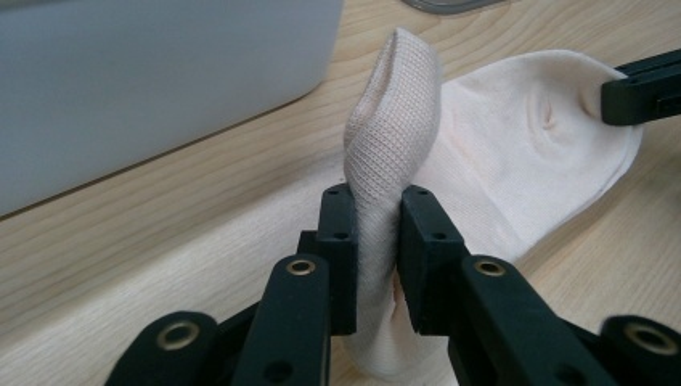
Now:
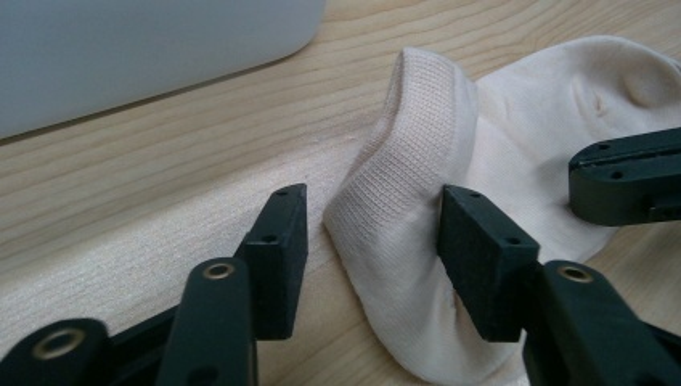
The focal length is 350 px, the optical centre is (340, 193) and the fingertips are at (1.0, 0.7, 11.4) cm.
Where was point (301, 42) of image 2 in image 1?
[314, 81]
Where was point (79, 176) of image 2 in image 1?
[156, 202]
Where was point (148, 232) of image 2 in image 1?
[212, 242]
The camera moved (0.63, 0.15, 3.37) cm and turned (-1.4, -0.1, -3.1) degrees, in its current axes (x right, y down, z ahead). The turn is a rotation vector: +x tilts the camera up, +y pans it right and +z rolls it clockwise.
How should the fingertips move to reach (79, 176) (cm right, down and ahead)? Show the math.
Same point in image 1: (156, 202)
Lens distortion: small
Corrected for the turn = (156, 202) rotated by (1.4, 0.1, 3.1) degrees = (157, 184)
Disparity in x = 157 - 79 = 78 px
Pixels from centre = 157 - 340 = -183 px
Depth = (focal length × move right - pixels from centre × move ahead) / disparity = (350 × 0.63 - (-183) × 3.37) / 78 = (220.5 - (-616.71)) / 78 = 837.21 / 78 = 10.7 cm
Right of the camera = (x - centre x) × depth / focal length = (79 - 340) × 10.7 / 350 = -8.0 cm
Down from the camera = (y - centre y) × depth / focal length = (176 - 193) × 10.7 / 350 = -0.5 cm
Offset = (right, down, depth) - fingertips = (-8.0, -0.5, 10.7) - (1.0, 0.7, 11.4) = (-9.0, -1.2, -0.7) cm
Between the fingers? no
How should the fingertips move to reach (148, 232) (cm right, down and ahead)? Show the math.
Same point in image 1: (212, 242)
Lens distortion: small
Corrected for the turn = (212, 242) rotated by (1.4, 0.1, 3.1) degrees = (211, 226)
Disparity in x = 211 - 148 = 63 px
Pixels from centre = 211 - 340 = -129 px
Depth = (focal length × move right - pixels from centre × move ahead) / disparity = (350 × 0.63 - (-129) × 3.37) / 63 = (220.5 - (-434.73)) / 63 = 655.23 / 63 = 10.4 cm
Right of the camera = (x - centre x) × depth / focal length = (148 - 340) × 10.4 / 350 = -5.7 cm
Down from the camera = (y - centre y) × depth / focal length = (232 - 193) × 10.4 / 350 = 1.2 cm
Offset = (right, down, depth) - fingertips = (-5.7, 1.2, 10.4) - (1.0, 0.7, 11.4) = (-6.7, 0.5, -1.0) cm
Between the fingers? no
